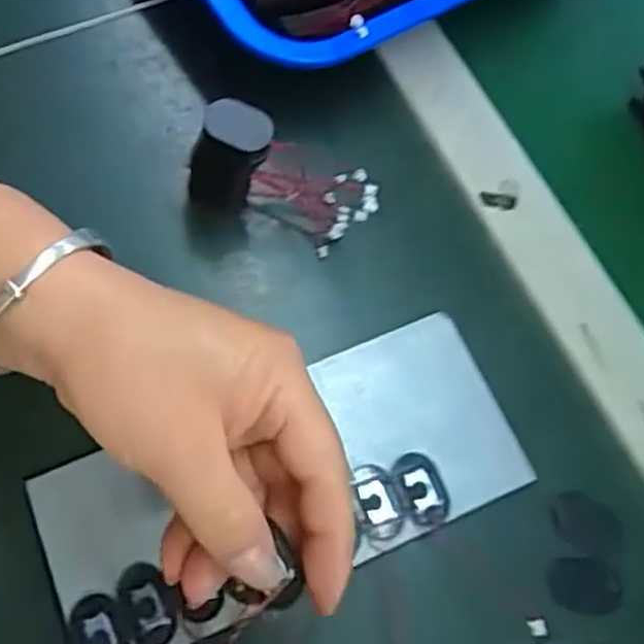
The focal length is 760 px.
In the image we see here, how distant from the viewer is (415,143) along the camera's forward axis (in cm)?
38.4

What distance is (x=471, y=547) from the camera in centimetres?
34.3

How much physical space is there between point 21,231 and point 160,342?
0.07m

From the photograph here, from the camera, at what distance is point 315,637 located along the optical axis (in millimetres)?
320

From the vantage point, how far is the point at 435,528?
0.34 metres

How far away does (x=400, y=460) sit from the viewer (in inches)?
13.37

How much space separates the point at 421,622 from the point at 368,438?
2.82 inches

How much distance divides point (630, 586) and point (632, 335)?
107 mm

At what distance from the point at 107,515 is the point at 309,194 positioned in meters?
0.17

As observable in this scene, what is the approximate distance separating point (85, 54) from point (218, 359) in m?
0.23

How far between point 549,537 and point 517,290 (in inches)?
4.17

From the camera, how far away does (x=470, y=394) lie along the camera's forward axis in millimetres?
355

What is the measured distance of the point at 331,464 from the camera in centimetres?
24.6

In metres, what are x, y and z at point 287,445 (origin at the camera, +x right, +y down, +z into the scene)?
(-0.012, 0.037, 0.246)

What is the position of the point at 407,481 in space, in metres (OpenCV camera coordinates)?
(0.033, 0.063, 0.337)

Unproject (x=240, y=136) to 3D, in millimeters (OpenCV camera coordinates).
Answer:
(-33, -75, 297)

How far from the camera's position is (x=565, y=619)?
13.58 inches

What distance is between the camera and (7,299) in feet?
0.76
